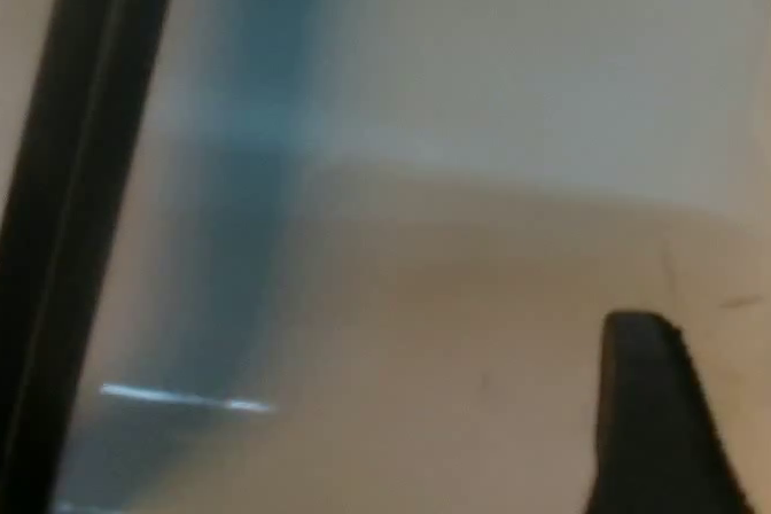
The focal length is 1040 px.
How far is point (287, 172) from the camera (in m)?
0.14
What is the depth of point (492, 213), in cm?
14.5
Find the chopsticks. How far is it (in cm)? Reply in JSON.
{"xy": [79, 147], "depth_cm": 13.9}
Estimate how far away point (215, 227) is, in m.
0.14
